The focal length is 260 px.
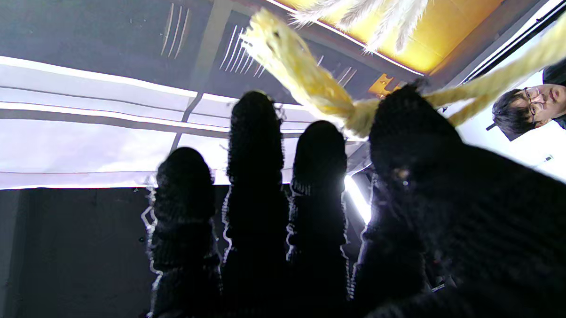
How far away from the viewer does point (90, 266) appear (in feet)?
4.860

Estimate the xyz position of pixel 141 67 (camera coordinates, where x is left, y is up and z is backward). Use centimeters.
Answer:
(23.1, 14.8, -41.9)

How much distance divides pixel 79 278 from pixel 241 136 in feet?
6.178

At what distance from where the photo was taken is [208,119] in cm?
56.9

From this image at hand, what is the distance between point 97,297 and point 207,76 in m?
1.638

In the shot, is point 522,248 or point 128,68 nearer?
point 522,248

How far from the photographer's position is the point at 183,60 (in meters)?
0.441

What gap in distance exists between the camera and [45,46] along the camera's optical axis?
34.1cm

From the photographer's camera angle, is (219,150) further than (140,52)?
Yes

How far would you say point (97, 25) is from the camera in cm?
34.9

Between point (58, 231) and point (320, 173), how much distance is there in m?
1.938

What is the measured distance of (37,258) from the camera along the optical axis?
1.343m

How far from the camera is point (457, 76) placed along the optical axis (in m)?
0.815

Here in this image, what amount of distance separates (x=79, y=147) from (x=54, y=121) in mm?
73

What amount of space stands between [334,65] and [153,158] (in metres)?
0.472

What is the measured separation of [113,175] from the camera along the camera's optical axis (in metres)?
0.580

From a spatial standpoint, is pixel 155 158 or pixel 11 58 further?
pixel 155 158

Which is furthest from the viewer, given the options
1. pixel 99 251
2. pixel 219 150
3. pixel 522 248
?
pixel 99 251

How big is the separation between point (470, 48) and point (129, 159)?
3.102ft

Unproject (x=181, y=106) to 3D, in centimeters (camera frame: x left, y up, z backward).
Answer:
(20.2, 10.3, -51.2)

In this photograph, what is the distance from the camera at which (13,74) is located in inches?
13.70

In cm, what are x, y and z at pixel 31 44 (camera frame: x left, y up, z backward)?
(33.0, 15.1, -33.2)

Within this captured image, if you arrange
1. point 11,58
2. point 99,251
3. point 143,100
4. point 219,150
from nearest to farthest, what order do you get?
point 11,58 → point 143,100 → point 219,150 → point 99,251
